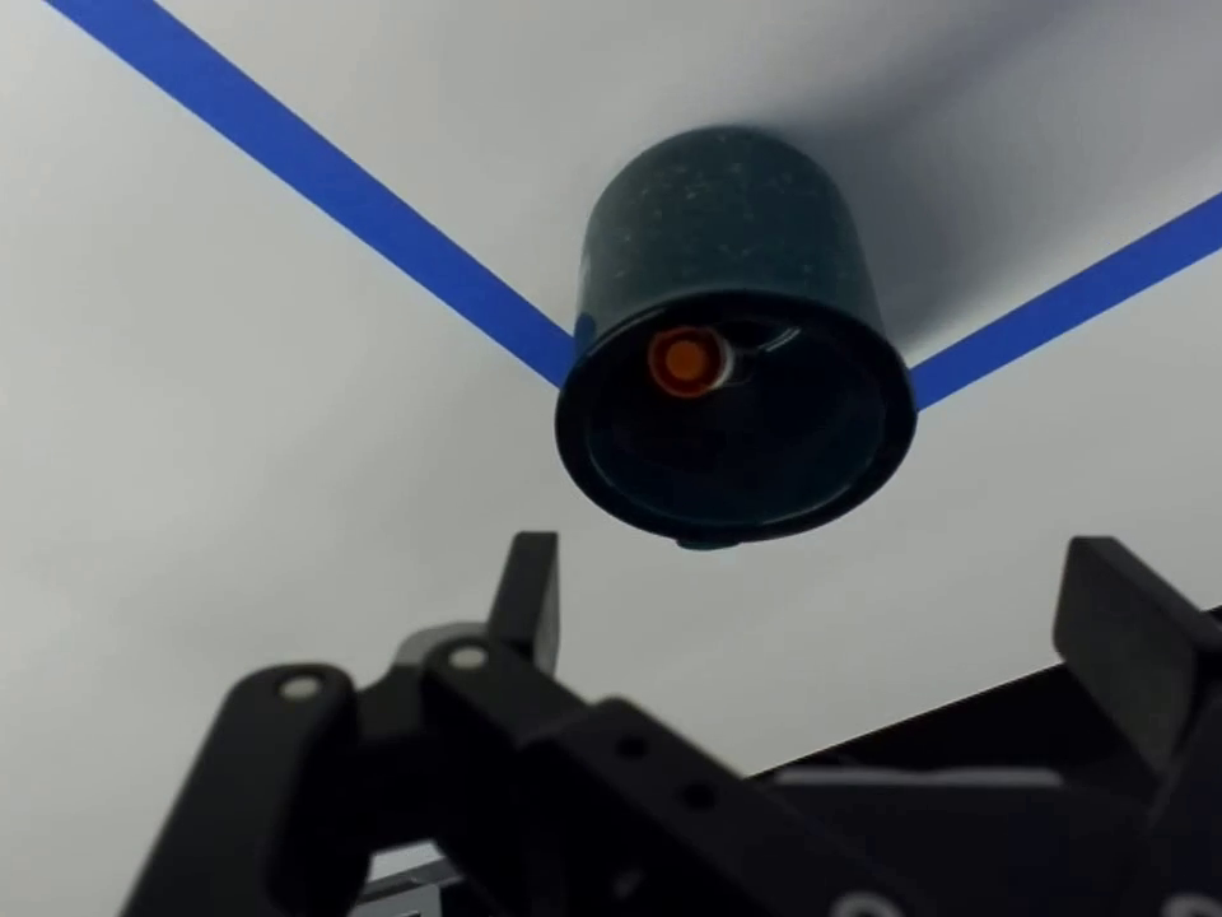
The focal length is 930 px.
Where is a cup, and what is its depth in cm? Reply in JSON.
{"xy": [730, 224], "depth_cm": 26.6}
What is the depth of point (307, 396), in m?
0.398
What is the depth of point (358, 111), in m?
0.303
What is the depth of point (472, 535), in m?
0.468
